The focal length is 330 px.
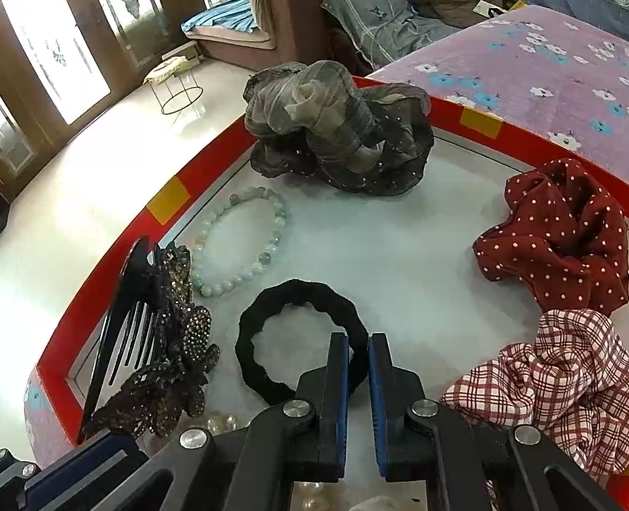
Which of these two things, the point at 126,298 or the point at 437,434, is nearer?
the point at 437,434

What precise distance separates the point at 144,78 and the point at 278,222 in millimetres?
3406

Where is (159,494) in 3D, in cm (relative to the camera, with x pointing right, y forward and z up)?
(-3.4, 5.0, -4.9)

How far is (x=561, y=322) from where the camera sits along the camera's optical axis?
0.100 meters

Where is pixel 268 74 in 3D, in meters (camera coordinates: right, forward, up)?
(-0.024, 0.142, 0.086)

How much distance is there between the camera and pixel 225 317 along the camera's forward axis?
152 mm

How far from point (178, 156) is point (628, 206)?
192.7 centimetres

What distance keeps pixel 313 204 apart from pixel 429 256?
6.7 cm

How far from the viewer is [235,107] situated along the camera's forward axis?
1847 millimetres

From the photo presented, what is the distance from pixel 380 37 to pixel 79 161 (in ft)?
7.805

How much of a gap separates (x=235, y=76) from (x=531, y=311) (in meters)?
2.489

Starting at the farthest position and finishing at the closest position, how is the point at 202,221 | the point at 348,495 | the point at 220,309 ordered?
the point at 202,221 → the point at 220,309 → the point at 348,495

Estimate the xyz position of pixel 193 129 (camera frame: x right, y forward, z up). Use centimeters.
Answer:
(-75.4, 183.7, 75.8)

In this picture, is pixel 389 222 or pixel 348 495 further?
pixel 389 222

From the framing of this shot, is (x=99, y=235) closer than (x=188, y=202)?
No

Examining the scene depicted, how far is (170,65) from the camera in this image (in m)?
1.806

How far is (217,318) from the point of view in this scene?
0.153 m

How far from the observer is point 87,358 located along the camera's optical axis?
0.512ft

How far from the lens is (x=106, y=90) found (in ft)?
7.941

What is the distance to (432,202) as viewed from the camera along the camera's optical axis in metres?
0.164

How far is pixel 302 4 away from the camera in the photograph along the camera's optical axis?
1278mm

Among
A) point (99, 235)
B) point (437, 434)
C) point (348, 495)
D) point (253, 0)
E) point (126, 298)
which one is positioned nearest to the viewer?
point (437, 434)

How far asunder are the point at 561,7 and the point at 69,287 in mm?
2693
